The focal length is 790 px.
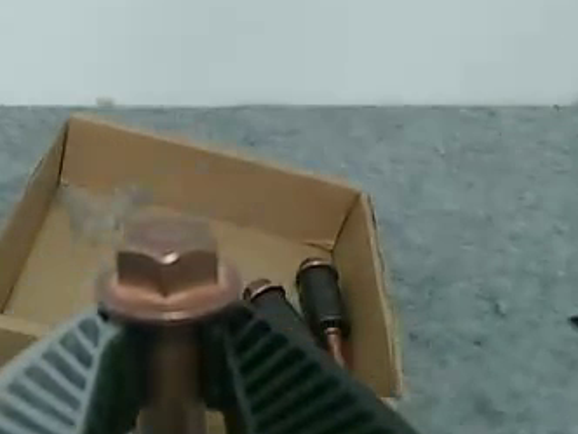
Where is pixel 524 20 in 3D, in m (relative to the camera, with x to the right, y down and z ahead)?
(0.213, -0.179, 0.730)

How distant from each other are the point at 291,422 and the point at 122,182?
0.367 m

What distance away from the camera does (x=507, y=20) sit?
72.0cm

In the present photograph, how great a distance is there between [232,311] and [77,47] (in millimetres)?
470

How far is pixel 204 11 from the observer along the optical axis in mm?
571

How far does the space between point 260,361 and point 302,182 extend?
345 mm

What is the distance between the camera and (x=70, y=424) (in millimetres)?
92

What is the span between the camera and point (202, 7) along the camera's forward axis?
1.864 feet

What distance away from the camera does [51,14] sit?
1.706 feet

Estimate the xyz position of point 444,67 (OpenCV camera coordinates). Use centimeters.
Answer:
(14.0, -13.6, 72.2)

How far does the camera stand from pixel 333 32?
63.9 cm

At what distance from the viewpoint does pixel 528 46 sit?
75.2cm

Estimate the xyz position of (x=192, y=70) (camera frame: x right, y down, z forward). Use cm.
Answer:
(-7.5, -11.3, 60.3)

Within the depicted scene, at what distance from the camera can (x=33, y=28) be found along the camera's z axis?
522 millimetres

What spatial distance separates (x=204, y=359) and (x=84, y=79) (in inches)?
18.96

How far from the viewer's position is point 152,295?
0.378 ft

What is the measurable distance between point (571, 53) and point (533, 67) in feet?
0.145

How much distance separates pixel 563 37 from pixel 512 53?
0.186 ft
